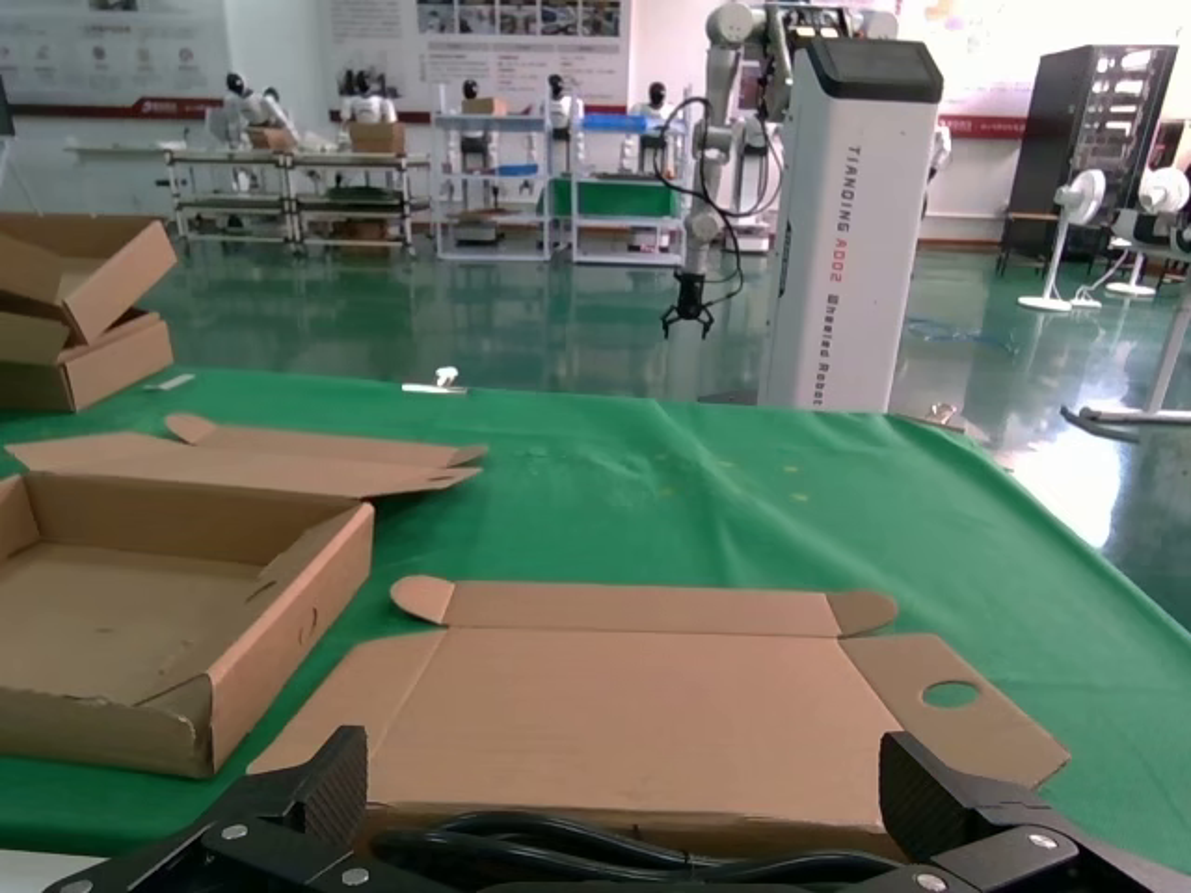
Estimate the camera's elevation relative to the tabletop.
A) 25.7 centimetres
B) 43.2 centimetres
A
